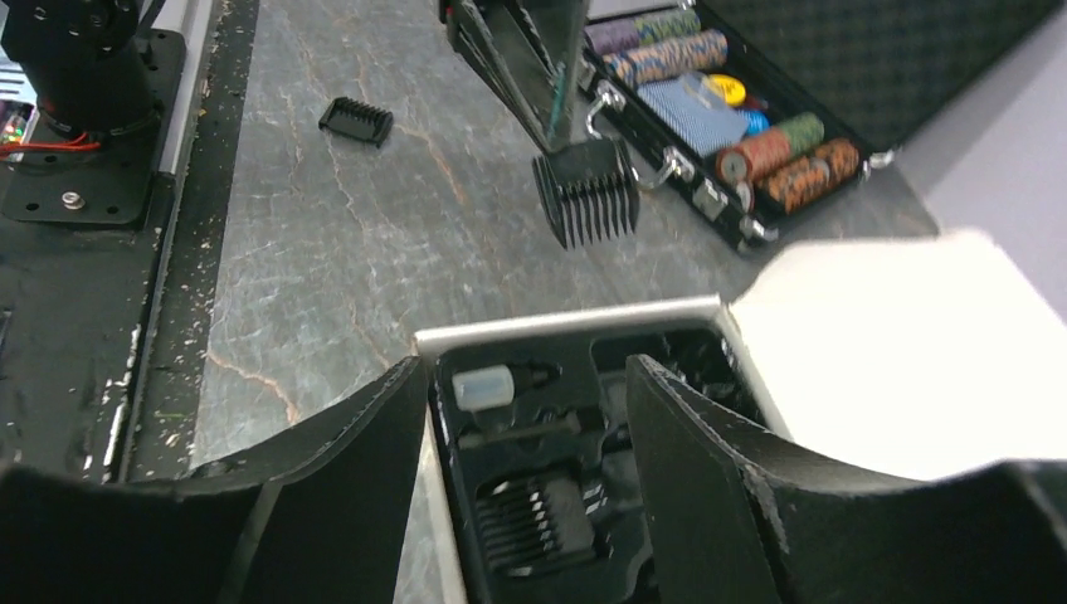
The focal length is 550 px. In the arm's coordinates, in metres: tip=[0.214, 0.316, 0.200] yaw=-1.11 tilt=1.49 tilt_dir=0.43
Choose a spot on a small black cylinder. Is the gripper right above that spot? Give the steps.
Small black cylinder: at (94, 95)
Where the gripper would land: (447, 497)
Offset right in the image ~ -0.237 m
Offset up in the image ~ 0.225 m
Image right, in the arm's axes = (cos(yaw), sin(yaw)) = (cos(-1.11), sin(-1.11)) = (0.445, -0.896)
Image up, in the arm's axes = (-sin(yaw), cos(yaw)) = (0.896, 0.445)
Move = offset right * image right + offset up * image up = -0.237 * (0.445, -0.896) + 0.225 * (0.896, 0.445) = (0.096, 0.312) m
New position = tip + move = (0.214, 0.316) + (0.096, 0.312) = (0.310, 0.628) m
Length of the move = sqrt(0.096**2 + 0.312**2) = 0.326 m
Lined up (within 0.02 m)? 0.326 >= 0.02, so no
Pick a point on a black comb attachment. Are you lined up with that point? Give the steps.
Black comb attachment: at (586, 185)
Where the gripper would land: (447, 497)
Offset right in the image ~ 0.044 m
Offset up in the image ~ 0.129 m
Image right, in the arm's axes = (cos(yaw), sin(yaw)) = (cos(-1.11), sin(-1.11)) = (0.445, -0.896)
Image up, in the arm's axes = (-sin(yaw), cos(yaw)) = (0.896, 0.445)
Move = offset right * image right + offset up * image up = 0.044 * (0.445, -0.896) + 0.129 * (0.896, 0.445) = (0.135, 0.018) m
New position = tip + move = (0.214, 0.316) + (0.135, 0.018) = (0.349, 0.334) m
Length of the move = sqrt(0.135**2 + 0.018**2) = 0.136 m
Lined up (within 0.02 m)? 0.136 >= 0.02, so no
